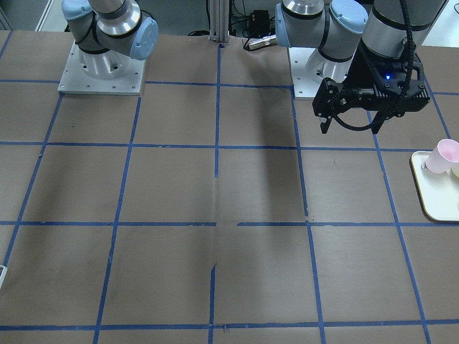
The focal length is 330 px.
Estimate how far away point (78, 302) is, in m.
0.743
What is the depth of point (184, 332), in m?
0.722
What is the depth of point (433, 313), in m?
0.768
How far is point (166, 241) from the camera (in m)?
0.826
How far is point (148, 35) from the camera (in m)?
0.892
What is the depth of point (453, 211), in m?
0.900
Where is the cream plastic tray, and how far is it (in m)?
(441, 194), 0.922 m
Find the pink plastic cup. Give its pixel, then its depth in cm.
(446, 152), 94.2 cm
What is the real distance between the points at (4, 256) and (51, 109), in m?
0.447
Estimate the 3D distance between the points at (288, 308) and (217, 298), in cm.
16.3
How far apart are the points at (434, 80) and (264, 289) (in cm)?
92.7
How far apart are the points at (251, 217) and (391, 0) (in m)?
0.590
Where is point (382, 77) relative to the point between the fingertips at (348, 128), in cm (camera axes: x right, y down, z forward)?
-1.2, -4.2, -17.1
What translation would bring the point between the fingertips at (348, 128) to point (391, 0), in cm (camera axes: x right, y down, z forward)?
-1.5, -12.3, -20.4
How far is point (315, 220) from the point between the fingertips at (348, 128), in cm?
33.7
